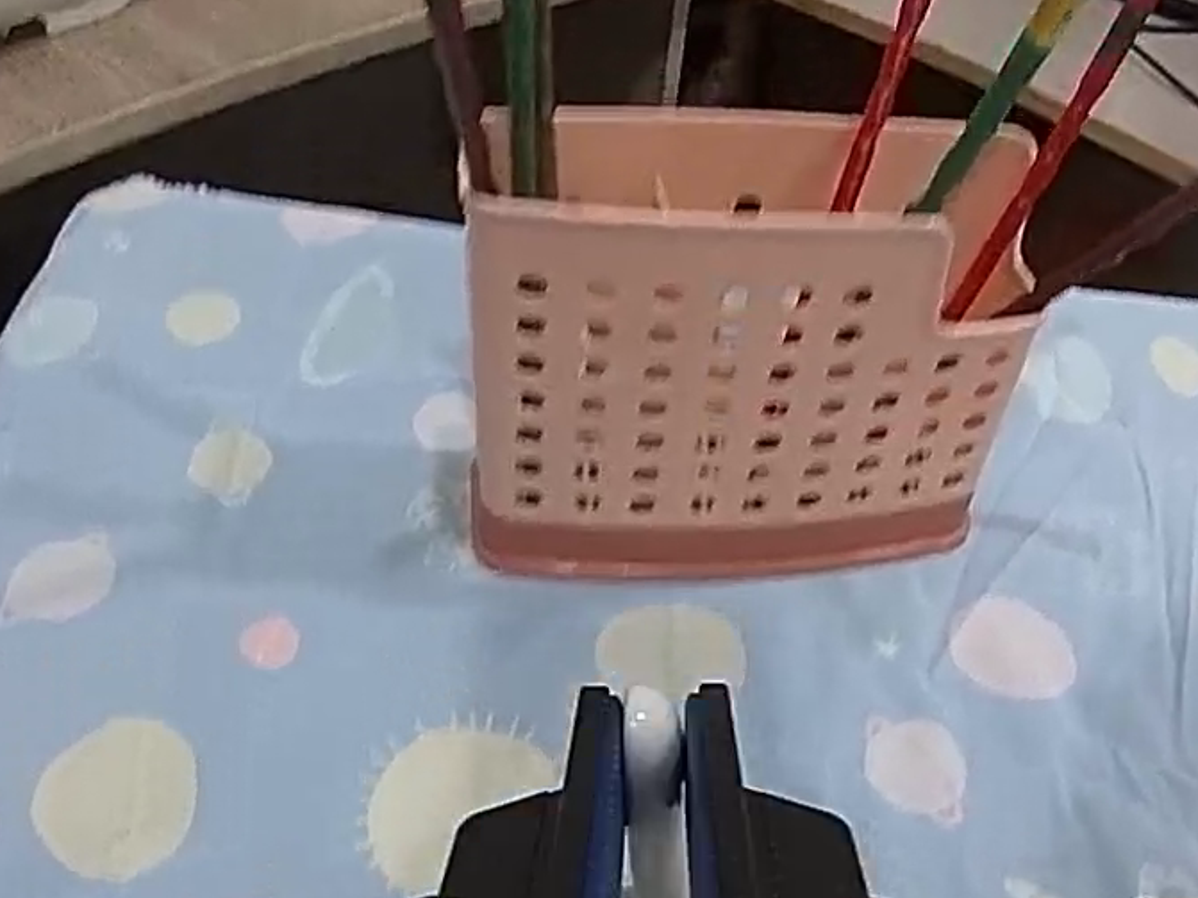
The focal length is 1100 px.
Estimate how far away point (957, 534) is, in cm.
40.6
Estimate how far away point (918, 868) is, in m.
0.303
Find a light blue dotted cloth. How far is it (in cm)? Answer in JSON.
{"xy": [181, 686], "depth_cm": 31.9}
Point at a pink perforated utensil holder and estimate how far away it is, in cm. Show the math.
Position in the image: (716, 379)
Opposite edges: (472, 343), (1029, 343)
Span in the image = 1029 - 472 = 557 px
Actual span ≈ 17.7 cm
Depth = focal length * actual span / span in the image = 1100 * 17.7 / 557 = 35.0 cm
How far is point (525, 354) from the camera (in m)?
0.323
